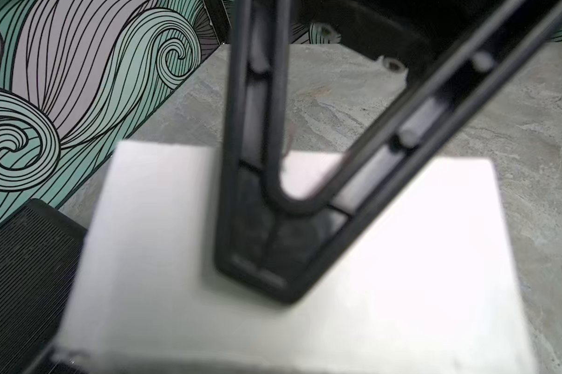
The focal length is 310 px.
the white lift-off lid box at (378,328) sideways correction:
0.012 metres right
